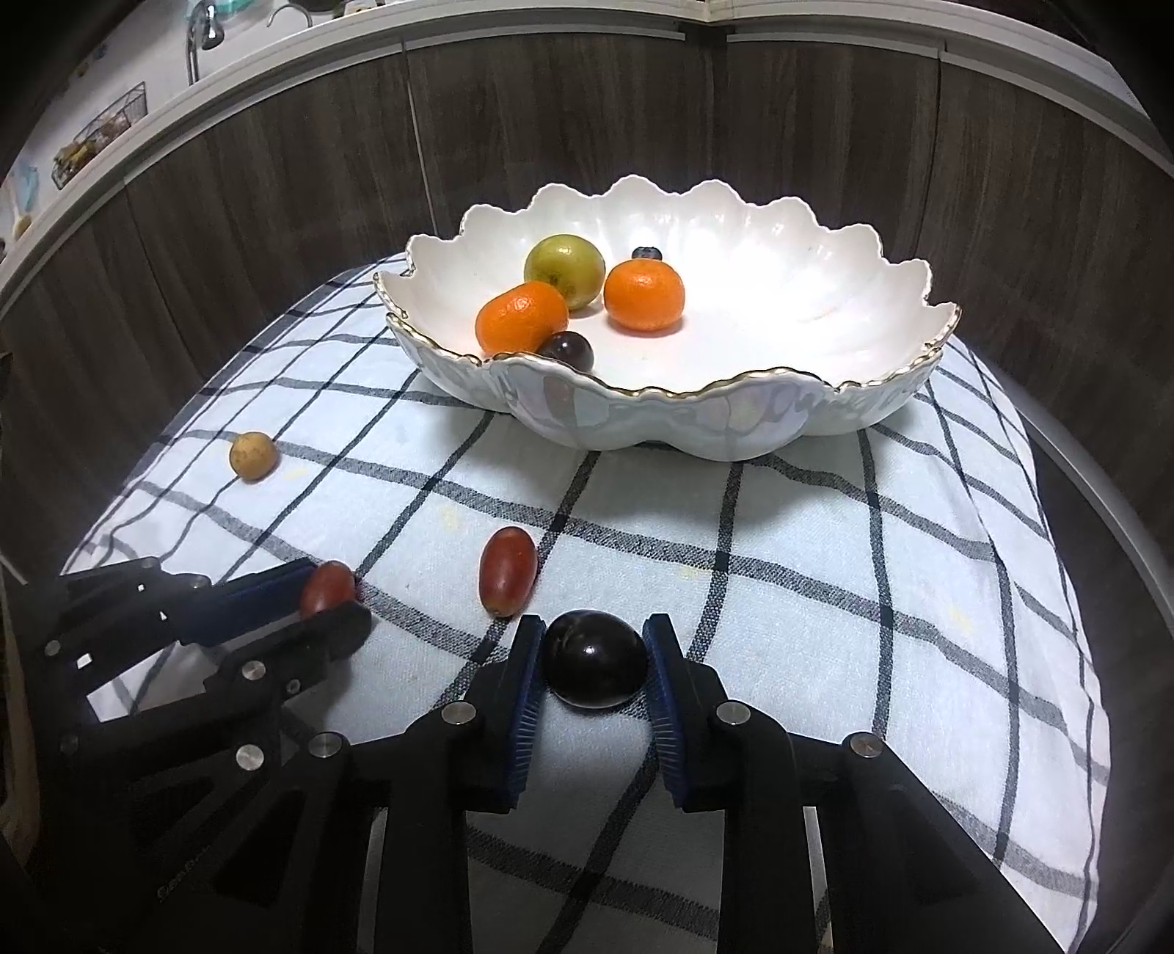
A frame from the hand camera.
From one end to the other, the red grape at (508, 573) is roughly 2.9 centimetres.
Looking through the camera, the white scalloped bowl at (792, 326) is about 23.7 centimetres away.
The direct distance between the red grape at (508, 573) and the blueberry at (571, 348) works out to 10.3 centimetres.
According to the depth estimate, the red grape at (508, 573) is 13.6 centimetres from the camera.
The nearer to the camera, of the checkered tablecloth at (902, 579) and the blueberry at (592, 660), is the blueberry.
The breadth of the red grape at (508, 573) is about 1.8 centimetres.
